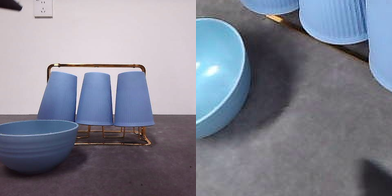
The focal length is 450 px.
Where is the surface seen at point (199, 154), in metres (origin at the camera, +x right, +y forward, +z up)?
(-0.087, 0.416, -0.052)

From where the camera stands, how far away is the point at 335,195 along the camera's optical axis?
35.9 cm

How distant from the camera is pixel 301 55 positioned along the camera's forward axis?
43.8 cm

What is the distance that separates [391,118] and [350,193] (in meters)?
0.069

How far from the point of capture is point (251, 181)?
1.268 feet

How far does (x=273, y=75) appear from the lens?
0.436 metres

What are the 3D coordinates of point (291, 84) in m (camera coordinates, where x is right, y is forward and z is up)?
(-0.002, 0.425, 0.013)

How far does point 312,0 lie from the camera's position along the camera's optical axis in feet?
1.162

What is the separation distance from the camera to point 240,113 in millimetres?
425

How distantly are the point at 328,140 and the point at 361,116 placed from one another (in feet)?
0.111

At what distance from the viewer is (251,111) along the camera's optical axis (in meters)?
0.423

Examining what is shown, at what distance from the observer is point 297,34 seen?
0.453m

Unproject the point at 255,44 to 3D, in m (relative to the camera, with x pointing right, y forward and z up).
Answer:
(-0.040, 0.464, 0.056)

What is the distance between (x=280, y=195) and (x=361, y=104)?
0.101 m

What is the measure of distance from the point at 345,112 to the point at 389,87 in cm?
6.4

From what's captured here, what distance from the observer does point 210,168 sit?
0.405 meters

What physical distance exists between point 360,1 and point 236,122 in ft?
0.526

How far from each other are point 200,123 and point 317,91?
111mm
